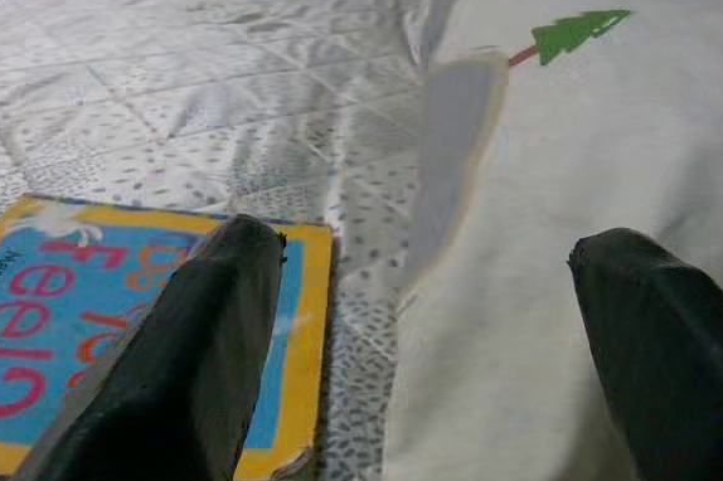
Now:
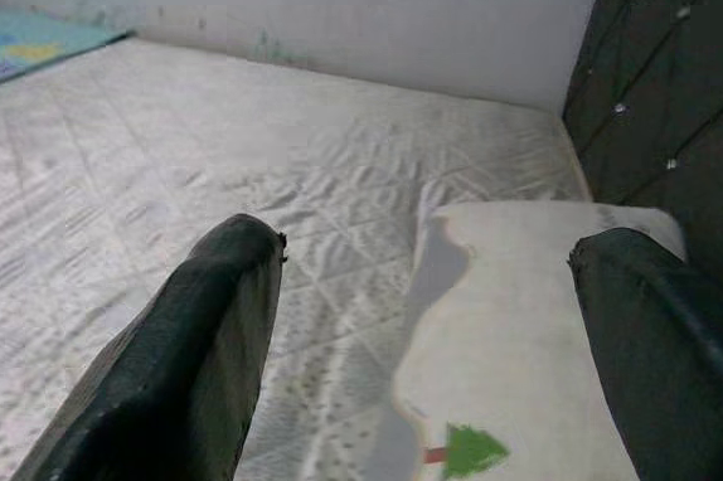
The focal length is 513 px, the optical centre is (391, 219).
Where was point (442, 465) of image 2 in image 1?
[538, 55]
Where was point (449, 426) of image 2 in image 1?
[534, 30]
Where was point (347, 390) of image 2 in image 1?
[363, 142]
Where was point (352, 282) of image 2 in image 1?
[345, 69]
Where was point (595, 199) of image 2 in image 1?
hidden
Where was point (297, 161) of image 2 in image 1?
out of view
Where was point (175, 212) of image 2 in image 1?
[119, 22]
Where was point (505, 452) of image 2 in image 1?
[626, 12]
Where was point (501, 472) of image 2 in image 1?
[630, 27]
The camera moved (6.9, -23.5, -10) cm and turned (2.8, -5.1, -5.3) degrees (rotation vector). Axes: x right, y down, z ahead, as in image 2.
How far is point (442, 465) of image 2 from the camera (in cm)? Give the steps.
Same point in image 1: (538, 55)
Lens distortion: small
With the camera's turn undone = (538, 55) rotated by (-2.8, 5.1, 5.3) degrees = (600, 94)
Shift in y = 94 - 465 = -371 px
Pixels from centre = 94 - 219 = -125 px
Depth = (focal length × move down - pixels from centre × move ahead) / shift = (513 × (-23.5) - (-125) × (-10)) / (-371) = (-12055.5 - 1250) / (-371) = -13305.5 / (-371) = 35.9 cm
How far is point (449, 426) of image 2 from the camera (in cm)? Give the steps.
Same point in image 1: (534, 30)
Lens distortion: small
With the camera's turn undone = (534, 30) rotated by (-2.8, 5.1, 5.3) degrees = (598, 69)
Shift in y = 69 - 426 = -357 px
Pixels from centre = 69 - 219 = -150 px
Depth = (focal length × move down - pixels from centre × move ahead) / shift = (513 × (-23.5) - (-150) × (-10)) / (-357) = (-12055.5 - 1500) / (-357) = -13555.5 / (-357) = 38.0 cm
